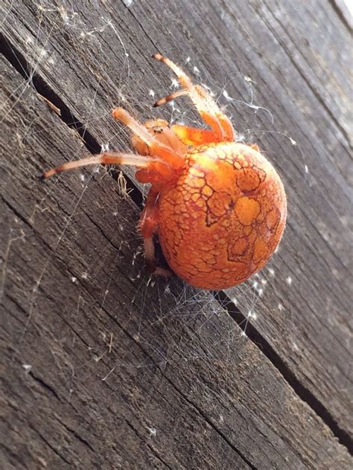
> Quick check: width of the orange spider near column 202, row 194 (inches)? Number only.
0.6
